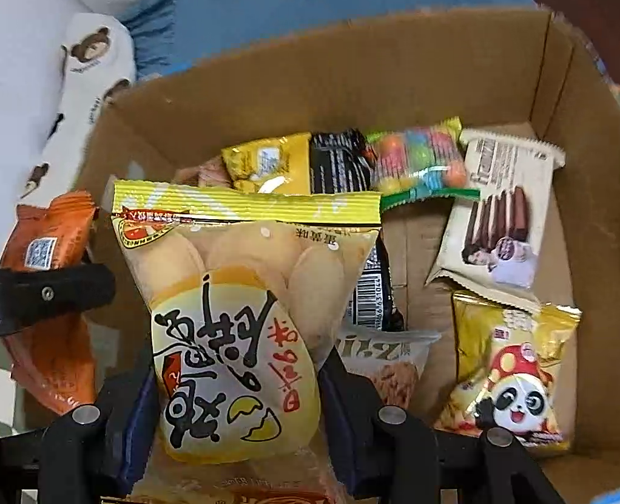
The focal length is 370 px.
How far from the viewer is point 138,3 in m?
1.205

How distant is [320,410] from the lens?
9.4 centimetres

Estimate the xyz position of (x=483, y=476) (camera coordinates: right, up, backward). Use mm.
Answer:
(39, -46, -62)

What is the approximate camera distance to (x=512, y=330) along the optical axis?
0.610 ft

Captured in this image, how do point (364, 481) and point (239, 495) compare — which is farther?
point (239, 495)

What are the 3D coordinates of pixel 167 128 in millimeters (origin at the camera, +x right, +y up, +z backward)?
(-112, 100, -274)

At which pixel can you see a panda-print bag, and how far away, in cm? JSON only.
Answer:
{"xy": [506, 375], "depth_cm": 17.1}

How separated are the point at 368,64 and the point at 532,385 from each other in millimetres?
211

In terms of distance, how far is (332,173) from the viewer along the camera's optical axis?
0.242 metres

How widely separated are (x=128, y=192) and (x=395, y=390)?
164 mm

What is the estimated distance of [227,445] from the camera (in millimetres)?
87

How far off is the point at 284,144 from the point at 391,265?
0.381 ft

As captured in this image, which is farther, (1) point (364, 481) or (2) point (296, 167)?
(2) point (296, 167)

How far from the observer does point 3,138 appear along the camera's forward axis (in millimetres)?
853

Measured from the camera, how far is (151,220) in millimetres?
89

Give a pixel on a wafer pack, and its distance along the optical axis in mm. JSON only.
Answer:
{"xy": [502, 216], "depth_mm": 207}

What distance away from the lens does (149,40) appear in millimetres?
1117

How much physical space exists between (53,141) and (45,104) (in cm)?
20.8

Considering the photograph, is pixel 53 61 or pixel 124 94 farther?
pixel 53 61
